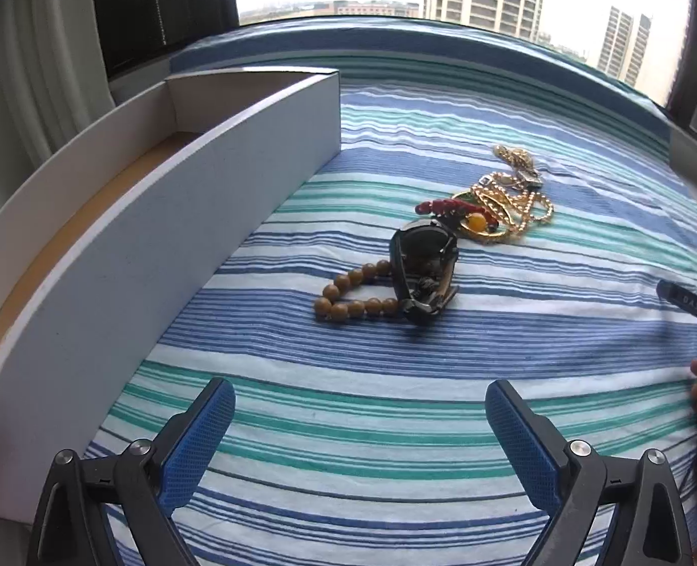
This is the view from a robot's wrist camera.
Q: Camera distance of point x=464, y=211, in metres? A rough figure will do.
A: about 0.25 metres
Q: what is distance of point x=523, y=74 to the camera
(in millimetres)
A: about 443 millimetres
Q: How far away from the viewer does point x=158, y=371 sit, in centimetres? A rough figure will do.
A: about 18 centimetres
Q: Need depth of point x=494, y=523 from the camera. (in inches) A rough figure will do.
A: about 5 inches
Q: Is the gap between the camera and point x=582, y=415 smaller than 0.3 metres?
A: yes
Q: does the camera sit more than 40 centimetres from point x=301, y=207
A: no
